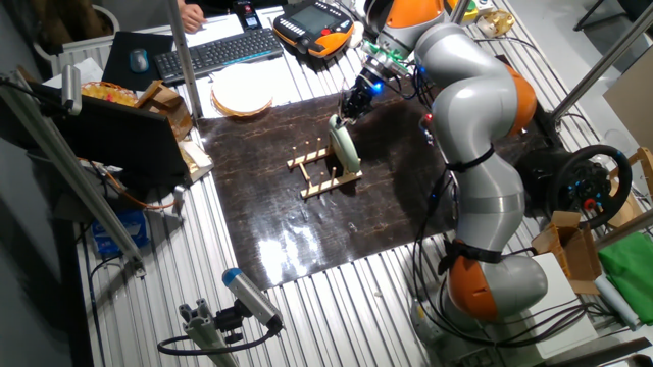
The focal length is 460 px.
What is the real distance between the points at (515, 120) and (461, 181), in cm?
16.4
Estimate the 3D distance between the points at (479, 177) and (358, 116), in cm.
48.7
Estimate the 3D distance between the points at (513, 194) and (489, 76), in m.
0.247
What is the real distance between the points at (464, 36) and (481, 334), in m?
0.717
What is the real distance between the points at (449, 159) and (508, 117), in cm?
14.2
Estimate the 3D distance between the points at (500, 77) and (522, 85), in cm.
5.0
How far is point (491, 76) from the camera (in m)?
0.955
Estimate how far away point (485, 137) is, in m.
0.936
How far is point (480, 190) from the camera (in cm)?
95.4
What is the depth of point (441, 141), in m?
0.968
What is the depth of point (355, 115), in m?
1.337
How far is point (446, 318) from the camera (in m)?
1.157
